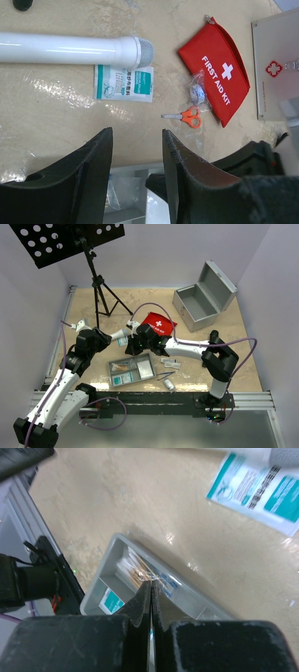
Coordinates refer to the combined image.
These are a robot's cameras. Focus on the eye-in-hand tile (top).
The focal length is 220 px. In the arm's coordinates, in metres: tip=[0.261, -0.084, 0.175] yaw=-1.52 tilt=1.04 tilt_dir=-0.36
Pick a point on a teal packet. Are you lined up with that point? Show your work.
Teal packet: pixel (124, 82)
Going straight down, the gripper lands at: (70, 122)
Offset right in the image ≈ 0.075 m
Offset up in the image ≈ 0.057 m
Image right, in the arm's axes = (cos(yaw), sin(yaw)) = (cos(-1.52), sin(-1.52)) = (0.051, -0.999)
Image up, in the arm's axes = (-sin(yaw), cos(yaw)) = (0.999, 0.051)
Move = offset right * image right + offset up * image up = 0.075 * (0.051, -0.999) + 0.057 * (0.999, 0.051) = (0.061, -0.072) m
Goal = tip + move = (0.261, -0.084) + (0.061, -0.072) = (0.322, -0.156) m
Distance to move = sqrt(0.061^2 + (-0.072)^2) = 0.094 m
Lined up (within 0.02 m)? 0.094 >= 0.02, so no
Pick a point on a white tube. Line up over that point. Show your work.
White tube: pixel (56, 49)
Going straight down, the gripper lands at: (70, 122)
Offset right in the image ≈ -0.028 m
Offset up in the image ≈ 0.085 m
Image right, in the arm's axes = (cos(yaw), sin(yaw)) = (cos(-1.52), sin(-1.52)) = (0.051, -0.999)
Image up, in the arm's axes = (-sin(yaw), cos(yaw)) = (0.999, 0.051)
Move = offset right * image right + offset up * image up = -0.028 * (0.051, -0.999) + 0.085 * (0.999, 0.051) = (0.083, 0.032) m
Goal = tip + move = (0.261, -0.084) + (0.083, 0.032) = (0.344, -0.052) m
Distance to move = sqrt(0.083^2 + 0.032^2) = 0.089 m
Lined up before the move (within 0.02 m)? 0.089 >= 0.02, so no
